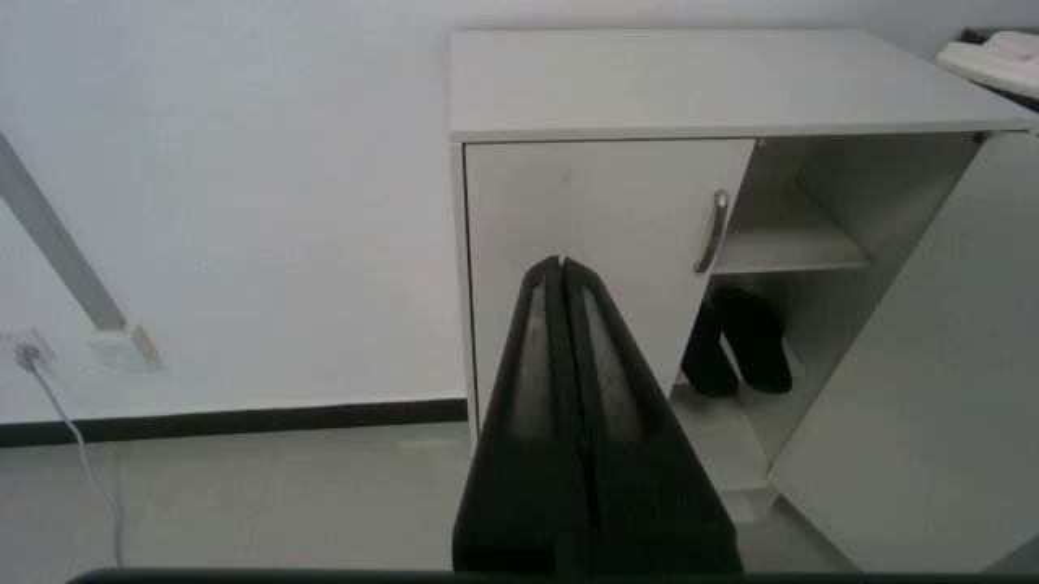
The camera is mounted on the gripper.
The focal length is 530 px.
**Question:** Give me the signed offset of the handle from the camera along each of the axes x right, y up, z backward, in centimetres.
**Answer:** (18.8, 3.4, -54.0)

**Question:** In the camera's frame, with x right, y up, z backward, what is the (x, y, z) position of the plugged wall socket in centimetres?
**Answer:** (-67.5, -8.8, -91.2)

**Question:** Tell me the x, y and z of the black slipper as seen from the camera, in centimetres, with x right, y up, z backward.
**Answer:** (38.8, -4.4, -87.3)

